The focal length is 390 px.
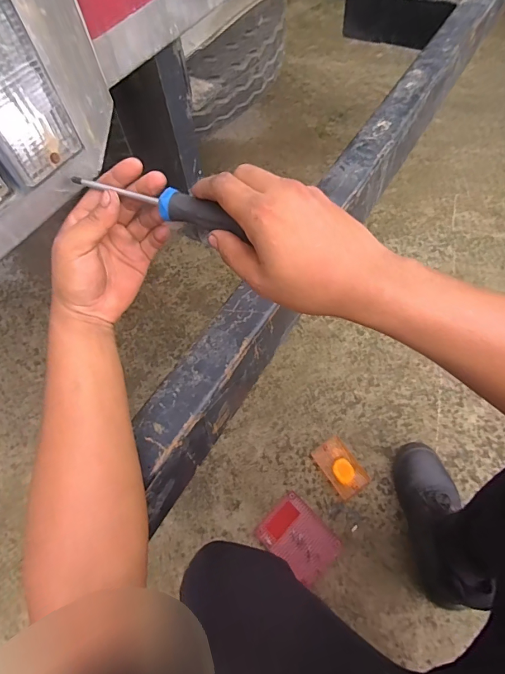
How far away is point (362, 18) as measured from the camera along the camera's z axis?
2.986 ft

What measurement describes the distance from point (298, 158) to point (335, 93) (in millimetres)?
398

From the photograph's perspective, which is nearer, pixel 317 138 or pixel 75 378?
pixel 75 378

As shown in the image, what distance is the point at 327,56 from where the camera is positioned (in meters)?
1.679

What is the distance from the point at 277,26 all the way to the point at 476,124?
38.01 inches

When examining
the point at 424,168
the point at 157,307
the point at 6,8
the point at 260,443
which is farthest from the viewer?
the point at 424,168

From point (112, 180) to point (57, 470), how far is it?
0.806ft

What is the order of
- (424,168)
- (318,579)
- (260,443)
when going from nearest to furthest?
(318,579) → (260,443) → (424,168)

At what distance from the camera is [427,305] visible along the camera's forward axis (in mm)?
246

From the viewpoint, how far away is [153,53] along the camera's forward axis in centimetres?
38.9

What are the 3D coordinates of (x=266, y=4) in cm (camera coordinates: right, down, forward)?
(2.5, -61.4, 71.9)

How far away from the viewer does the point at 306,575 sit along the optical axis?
76.6cm

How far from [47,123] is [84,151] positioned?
0.042m

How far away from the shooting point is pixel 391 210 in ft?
3.940

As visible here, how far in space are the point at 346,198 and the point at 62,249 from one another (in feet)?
1.267

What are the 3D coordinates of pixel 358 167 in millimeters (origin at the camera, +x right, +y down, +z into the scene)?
(158, -252, 579)

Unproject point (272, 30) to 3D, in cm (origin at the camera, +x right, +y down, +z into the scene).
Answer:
(4.0, -59.7, 75.8)

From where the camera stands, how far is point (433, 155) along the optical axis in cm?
130.1

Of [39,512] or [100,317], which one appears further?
[100,317]

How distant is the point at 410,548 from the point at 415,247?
30.92 inches

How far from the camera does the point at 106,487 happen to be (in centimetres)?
31.7

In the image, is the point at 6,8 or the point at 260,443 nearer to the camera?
the point at 6,8

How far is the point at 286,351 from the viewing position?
1.009m
